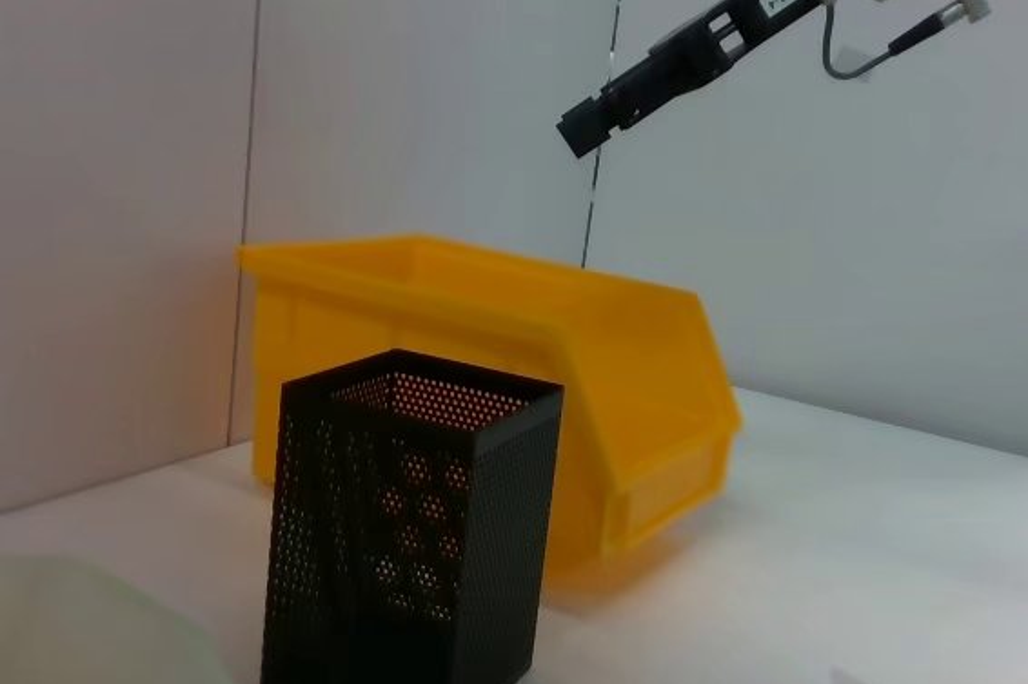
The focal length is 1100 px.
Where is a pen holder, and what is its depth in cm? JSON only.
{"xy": [411, 552], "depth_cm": 34.4}
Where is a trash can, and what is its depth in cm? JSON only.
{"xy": [489, 351], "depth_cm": 46.6}
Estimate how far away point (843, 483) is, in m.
0.69
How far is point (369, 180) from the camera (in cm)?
67.5
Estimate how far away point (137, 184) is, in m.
0.52
